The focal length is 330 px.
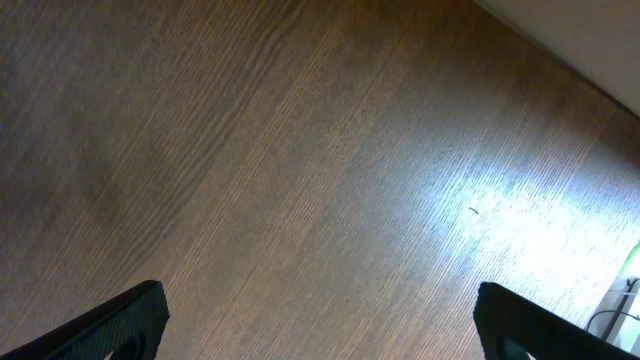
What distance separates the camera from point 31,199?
0.864ft

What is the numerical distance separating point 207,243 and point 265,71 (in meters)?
0.154

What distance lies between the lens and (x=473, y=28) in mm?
284

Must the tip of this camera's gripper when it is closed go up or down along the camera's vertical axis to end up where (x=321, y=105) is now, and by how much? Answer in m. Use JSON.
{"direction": "up", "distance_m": 0.097}

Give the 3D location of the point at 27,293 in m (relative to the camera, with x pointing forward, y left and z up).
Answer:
(0.267, 0.240, -0.095)

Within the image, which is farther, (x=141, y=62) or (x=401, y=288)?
(x=401, y=288)

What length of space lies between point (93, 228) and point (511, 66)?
388 mm

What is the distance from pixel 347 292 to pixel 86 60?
0.293 meters

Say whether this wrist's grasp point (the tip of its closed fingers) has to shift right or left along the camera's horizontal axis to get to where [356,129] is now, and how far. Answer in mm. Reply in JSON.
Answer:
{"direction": "right", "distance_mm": 34}

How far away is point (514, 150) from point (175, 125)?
29.8cm

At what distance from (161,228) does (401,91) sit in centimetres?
23.6

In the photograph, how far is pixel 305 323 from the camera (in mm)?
286

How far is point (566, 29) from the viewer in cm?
23.3

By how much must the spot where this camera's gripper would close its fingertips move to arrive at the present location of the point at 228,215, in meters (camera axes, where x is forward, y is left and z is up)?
(0.181, 0.075, 0.004)

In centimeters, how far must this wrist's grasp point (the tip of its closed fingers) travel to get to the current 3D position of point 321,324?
21.4

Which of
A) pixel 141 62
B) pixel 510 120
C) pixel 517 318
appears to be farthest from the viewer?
pixel 510 120

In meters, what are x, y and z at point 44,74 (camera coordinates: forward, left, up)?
(0.260, 0.220, 0.084)

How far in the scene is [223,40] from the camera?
0.880 ft

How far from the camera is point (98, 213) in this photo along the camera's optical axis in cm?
26.8

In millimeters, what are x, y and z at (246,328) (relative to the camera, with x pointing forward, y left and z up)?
(282, 62, -131)

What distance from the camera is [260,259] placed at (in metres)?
0.280

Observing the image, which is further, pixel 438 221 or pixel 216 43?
pixel 438 221

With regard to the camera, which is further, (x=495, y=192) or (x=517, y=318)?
(x=495, y=192)

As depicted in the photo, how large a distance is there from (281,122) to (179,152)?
0.291ft

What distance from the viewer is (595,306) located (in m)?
0.307

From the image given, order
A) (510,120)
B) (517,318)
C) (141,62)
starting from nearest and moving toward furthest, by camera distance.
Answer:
(517,318) < (141,62) < (510,120)

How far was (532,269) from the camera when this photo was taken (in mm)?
300
